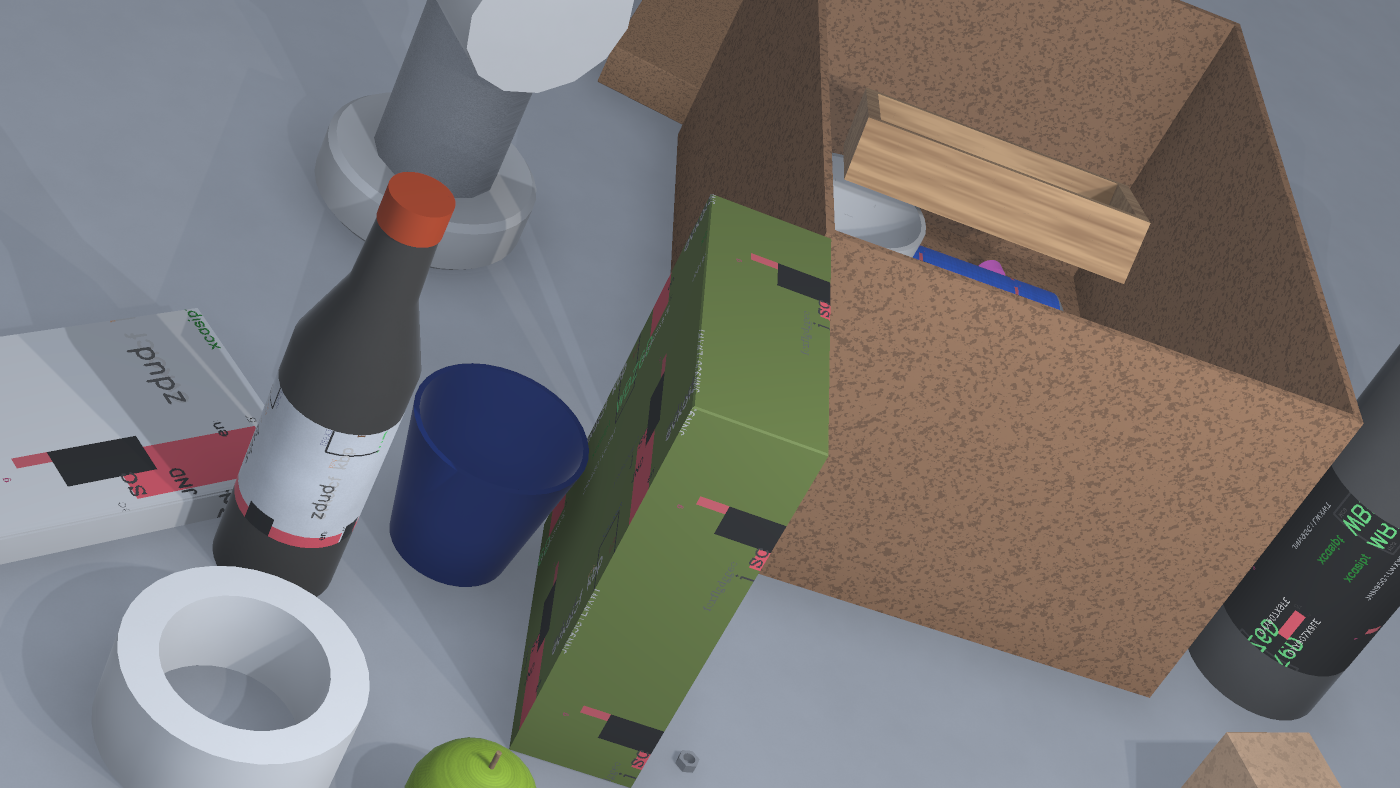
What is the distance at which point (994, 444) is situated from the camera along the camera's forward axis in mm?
1207

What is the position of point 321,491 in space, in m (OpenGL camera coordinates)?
(-0.173, -0.044, -1.068)

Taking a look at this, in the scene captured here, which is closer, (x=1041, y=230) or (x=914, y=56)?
(x=1041, y=230)

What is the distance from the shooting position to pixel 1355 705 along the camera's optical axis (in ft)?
4.573

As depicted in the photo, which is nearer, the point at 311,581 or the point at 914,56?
the point at 311,581

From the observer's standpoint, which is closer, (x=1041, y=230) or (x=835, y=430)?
(x=835, y=430)

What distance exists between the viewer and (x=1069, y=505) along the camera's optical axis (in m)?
1.232

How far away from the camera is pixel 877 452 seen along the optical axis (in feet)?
3.975

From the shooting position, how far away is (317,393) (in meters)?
1.034

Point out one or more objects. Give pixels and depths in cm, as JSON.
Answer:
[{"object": "cup", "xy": [493, 447], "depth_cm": 119.7}, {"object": "bottle", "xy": [337, 400], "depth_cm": 103.3}]

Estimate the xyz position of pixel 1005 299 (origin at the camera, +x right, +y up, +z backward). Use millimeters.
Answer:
(150, 46, -1148)

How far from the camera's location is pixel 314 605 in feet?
3.464

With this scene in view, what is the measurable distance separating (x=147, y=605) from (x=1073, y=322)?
1.522ft

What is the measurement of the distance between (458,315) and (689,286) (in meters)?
0.295

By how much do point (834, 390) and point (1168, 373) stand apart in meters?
0.167

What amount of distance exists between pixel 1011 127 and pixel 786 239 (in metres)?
0.500

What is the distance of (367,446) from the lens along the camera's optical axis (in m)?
1.057

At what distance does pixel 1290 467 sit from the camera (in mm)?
1212
